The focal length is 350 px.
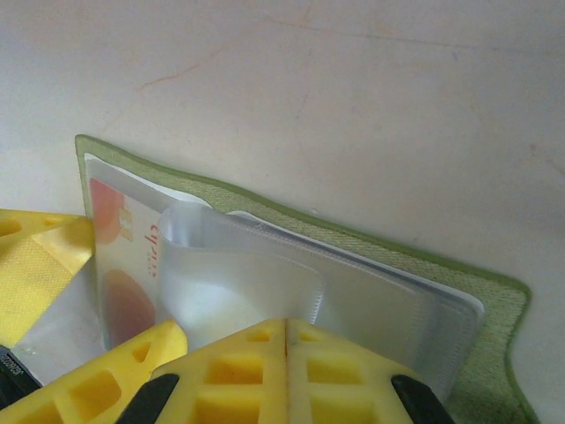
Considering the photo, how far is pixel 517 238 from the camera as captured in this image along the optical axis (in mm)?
67

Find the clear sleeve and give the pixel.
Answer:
(247, 282)

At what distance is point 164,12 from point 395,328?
105 mm

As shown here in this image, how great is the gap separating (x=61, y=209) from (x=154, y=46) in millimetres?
105

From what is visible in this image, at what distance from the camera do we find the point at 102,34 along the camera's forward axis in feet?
0.38

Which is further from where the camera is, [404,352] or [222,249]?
[222,249]

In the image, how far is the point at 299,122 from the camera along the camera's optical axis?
0.280 ft

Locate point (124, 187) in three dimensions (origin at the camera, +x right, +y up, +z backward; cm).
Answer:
(-5.6, 0.9, -12.4)

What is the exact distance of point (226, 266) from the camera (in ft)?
0.34

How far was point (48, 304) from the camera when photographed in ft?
0.48

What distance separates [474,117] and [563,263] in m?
0.03

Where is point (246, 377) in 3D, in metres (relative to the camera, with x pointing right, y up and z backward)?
(-0.007, -0.035, -0.074)

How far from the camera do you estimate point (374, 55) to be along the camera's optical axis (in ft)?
0.23

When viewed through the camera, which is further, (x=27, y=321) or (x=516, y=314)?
(x=27, y=321)

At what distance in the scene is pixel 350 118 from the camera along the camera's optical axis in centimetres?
7.8

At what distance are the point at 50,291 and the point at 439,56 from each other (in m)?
0.16

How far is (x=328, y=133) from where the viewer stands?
0.269 ft

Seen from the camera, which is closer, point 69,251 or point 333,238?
point 333,238
